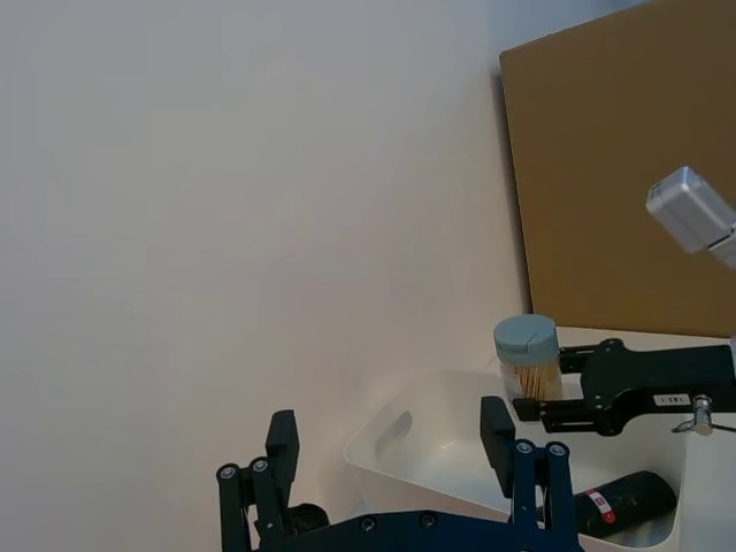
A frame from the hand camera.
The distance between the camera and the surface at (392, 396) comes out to fifty-seven centimetres.
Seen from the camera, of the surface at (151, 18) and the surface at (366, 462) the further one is the surface at (366, 462).
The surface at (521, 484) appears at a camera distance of fifteen centimetres.
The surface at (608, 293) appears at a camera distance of eighty-three centimetres.
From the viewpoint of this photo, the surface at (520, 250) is ninety-three centimetres away.
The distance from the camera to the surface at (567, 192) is eighty-two centimetres.
